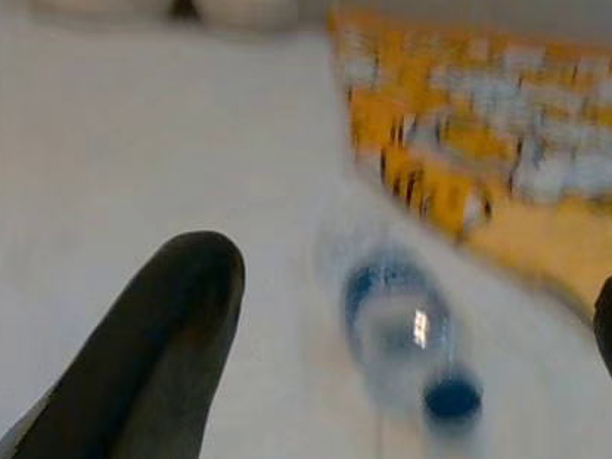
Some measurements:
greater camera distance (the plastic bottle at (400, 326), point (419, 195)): Point (419, 195)
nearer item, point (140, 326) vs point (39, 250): Point (140, 326)
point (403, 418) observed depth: 12.6 inches
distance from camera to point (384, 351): 13.2 inches
